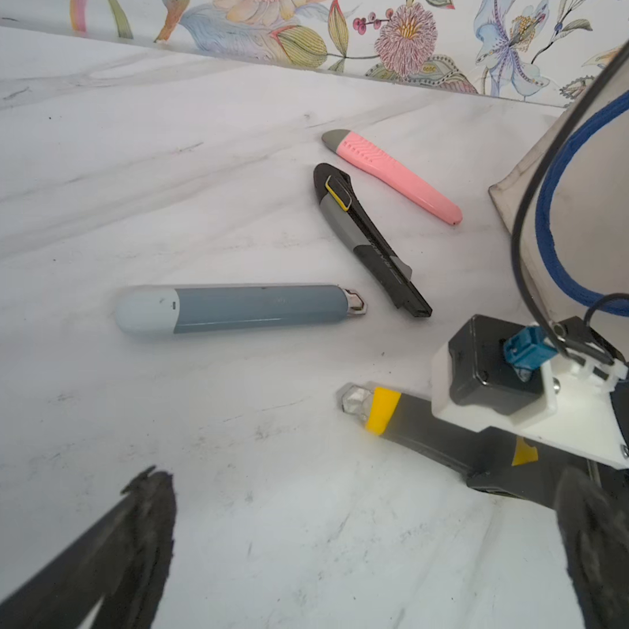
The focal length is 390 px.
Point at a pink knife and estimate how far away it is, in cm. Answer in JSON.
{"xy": [345, 142], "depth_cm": 38.0}
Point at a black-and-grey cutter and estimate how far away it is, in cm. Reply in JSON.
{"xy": [341, 207], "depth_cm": 32.5}
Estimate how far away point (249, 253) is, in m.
0.29
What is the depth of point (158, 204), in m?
0.29
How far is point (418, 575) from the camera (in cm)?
22.3
